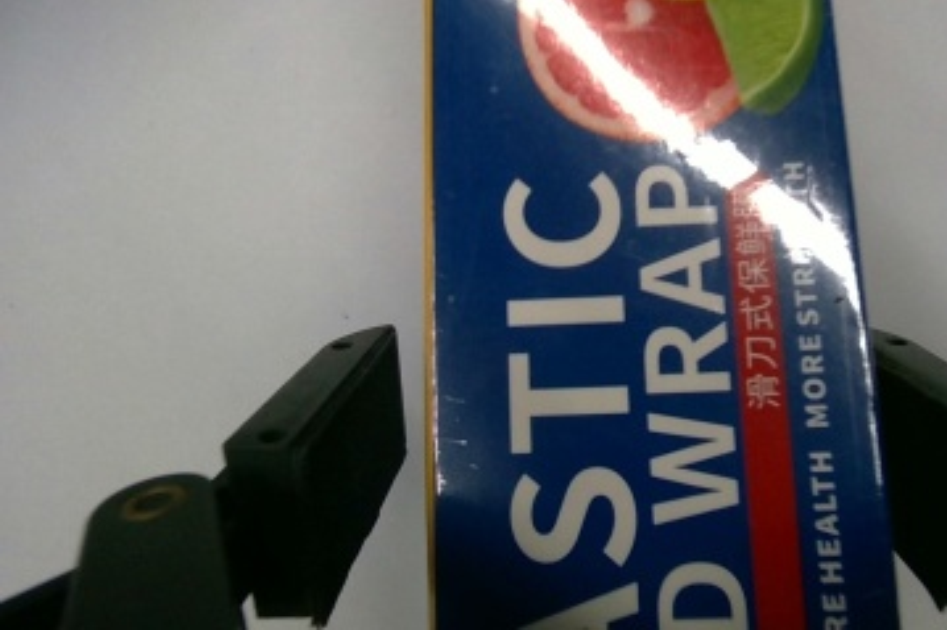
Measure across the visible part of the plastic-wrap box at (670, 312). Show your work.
True span ≈ 4.9 cm
Opposite edges: (431, 315), (864, 311)
Span in the image = √((864 - 431)² + (315 - 311)²) = 433 px
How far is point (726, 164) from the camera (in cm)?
6.9
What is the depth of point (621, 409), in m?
0.07
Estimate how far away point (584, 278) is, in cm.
6.8
